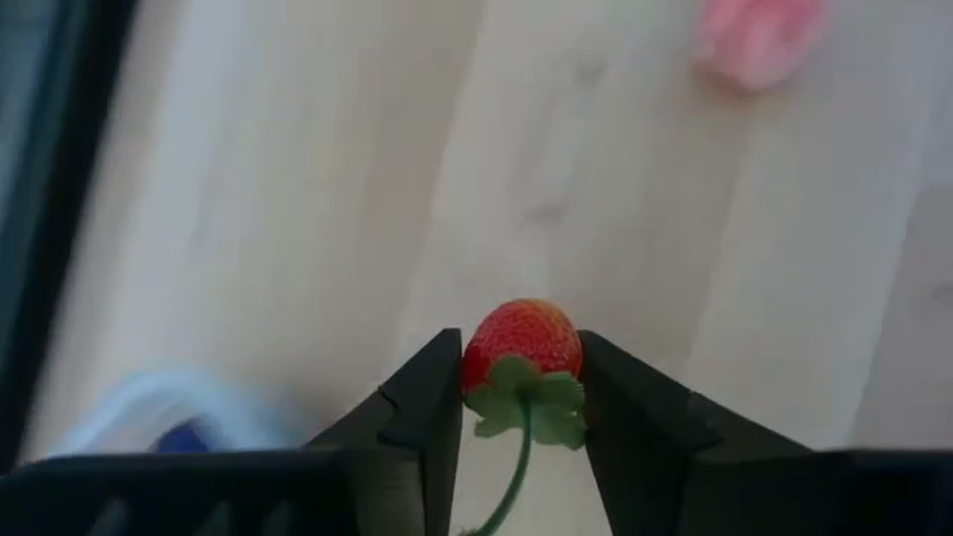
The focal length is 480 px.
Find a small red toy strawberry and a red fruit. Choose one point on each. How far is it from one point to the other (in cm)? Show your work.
Small red toy strawberry: pixel (524, 393), depth: about 9.2 cm
Red fruit: pixel (527, 329), depth: about 9.6 cm
Difference across the image: about 1.2 cm
Depth difference = 9.6 - 9.2 = 0.4 cm
Distance = sqrt(difference across the image^2 + depth difference^2) = sqrt(1.2^2 + 0.4^2) = 1.3 cm
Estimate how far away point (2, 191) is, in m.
0.196
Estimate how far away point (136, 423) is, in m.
0.146
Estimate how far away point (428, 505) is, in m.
0.064
